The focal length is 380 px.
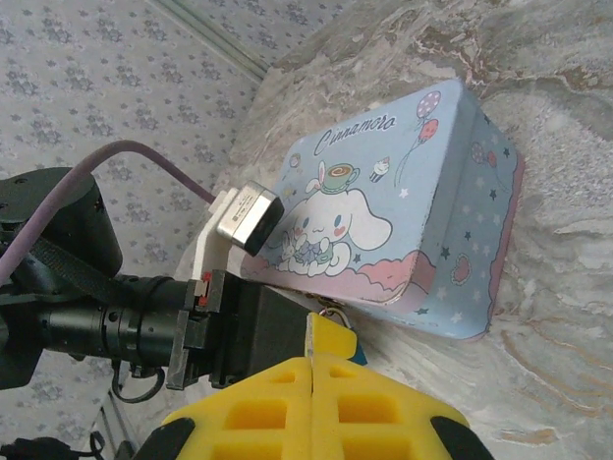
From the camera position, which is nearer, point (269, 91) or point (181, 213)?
point (269, 91)

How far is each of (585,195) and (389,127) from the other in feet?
0.362

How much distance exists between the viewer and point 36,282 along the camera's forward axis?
21.6cm

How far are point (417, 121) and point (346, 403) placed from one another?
0.175 meters

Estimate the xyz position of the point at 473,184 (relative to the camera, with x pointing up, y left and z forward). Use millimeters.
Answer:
(24, -88, 200)

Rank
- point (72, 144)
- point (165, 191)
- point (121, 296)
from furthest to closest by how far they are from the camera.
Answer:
1. point (165, 191)
2. point (72, 144)
3. point (121, 296)

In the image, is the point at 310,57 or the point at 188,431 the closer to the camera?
the point at 188,431

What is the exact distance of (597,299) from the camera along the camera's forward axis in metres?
0.175

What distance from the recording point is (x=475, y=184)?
201 mm

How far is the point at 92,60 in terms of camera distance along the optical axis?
0.713 metres

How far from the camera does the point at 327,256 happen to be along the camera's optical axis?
22.4 centimetres

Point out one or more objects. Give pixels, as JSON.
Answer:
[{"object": "padlock", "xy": [333, 313]}]

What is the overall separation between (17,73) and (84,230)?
0.637 metres

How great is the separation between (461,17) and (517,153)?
7.88 inches

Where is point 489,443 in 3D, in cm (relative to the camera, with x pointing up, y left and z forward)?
(-10.4, -8.9, 18.3)

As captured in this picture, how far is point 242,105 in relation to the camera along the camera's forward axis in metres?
0.879

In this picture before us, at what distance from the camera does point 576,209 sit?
200mm

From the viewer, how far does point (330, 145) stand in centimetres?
27.9
